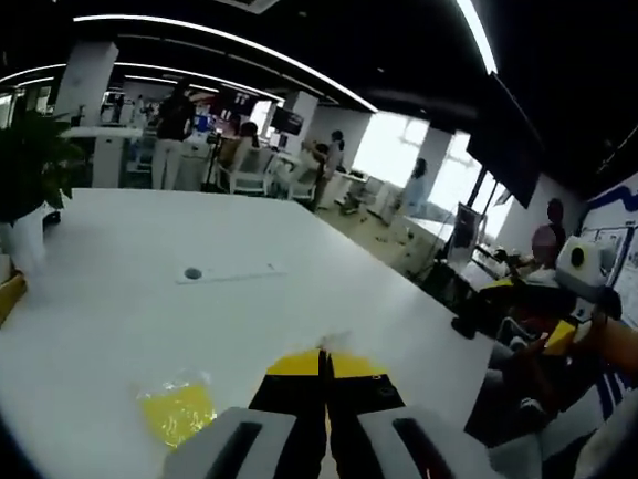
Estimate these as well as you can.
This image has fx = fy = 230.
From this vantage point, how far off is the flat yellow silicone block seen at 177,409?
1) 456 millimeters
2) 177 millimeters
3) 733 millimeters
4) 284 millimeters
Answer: 2
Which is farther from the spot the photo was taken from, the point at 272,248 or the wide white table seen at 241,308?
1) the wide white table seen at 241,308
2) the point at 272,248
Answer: 2
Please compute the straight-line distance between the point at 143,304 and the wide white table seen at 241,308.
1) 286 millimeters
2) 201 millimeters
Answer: 2
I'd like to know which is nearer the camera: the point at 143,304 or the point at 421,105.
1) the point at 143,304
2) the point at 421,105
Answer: 1
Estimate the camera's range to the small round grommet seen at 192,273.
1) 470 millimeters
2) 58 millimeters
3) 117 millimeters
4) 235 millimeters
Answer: 1
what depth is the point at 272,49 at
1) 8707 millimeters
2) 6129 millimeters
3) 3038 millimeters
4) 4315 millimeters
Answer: 3
